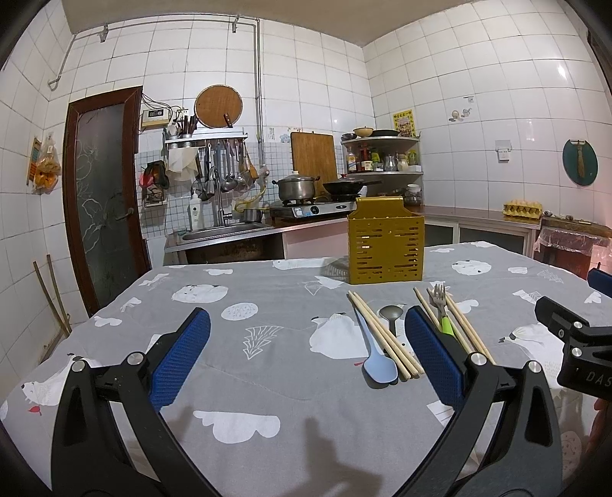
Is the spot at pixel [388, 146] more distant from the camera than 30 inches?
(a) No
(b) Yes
b
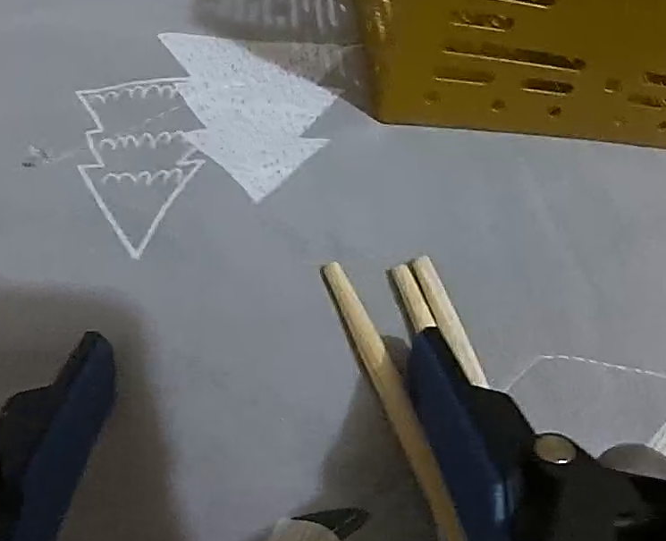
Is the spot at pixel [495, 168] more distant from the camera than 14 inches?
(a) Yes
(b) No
b
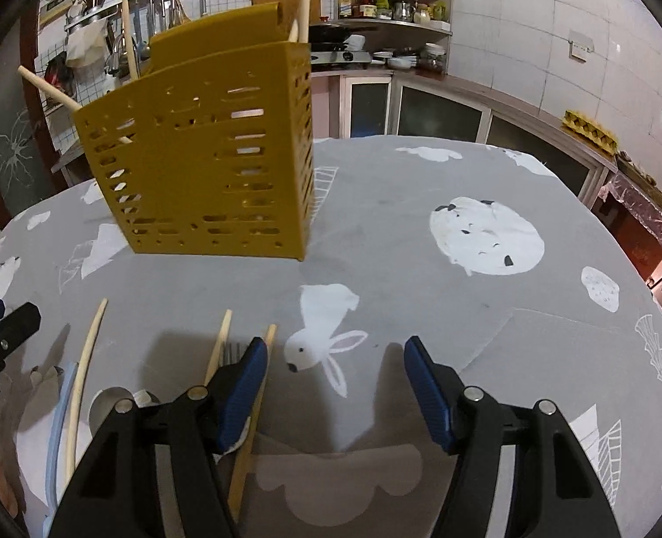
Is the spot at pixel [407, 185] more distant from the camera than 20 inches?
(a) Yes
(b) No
b
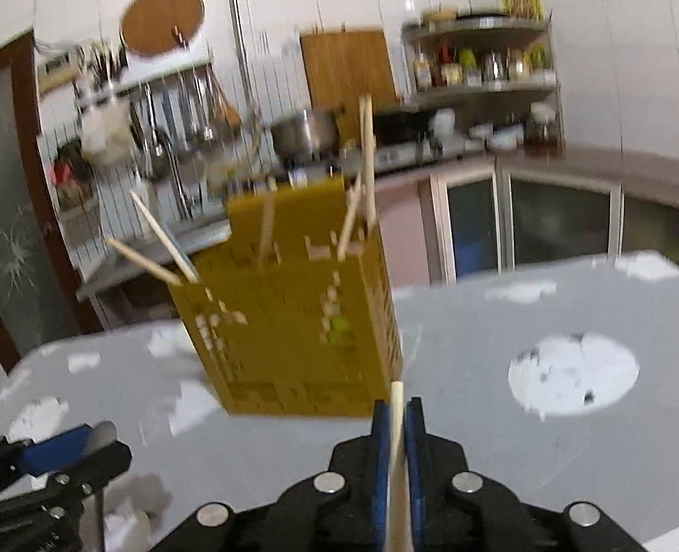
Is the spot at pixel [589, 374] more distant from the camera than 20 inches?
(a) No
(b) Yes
a
